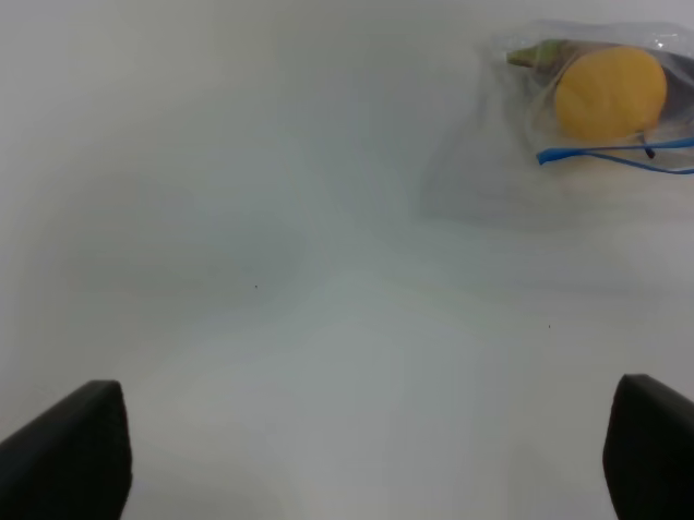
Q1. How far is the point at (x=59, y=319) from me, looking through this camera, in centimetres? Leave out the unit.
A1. 44

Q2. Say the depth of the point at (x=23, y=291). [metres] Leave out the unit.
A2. 0.45

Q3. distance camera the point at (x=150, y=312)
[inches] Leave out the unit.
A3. 17

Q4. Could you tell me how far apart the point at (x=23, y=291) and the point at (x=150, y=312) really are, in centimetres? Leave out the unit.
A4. 9

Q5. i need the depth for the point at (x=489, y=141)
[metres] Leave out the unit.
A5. 0.52

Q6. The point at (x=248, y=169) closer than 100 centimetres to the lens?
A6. yes

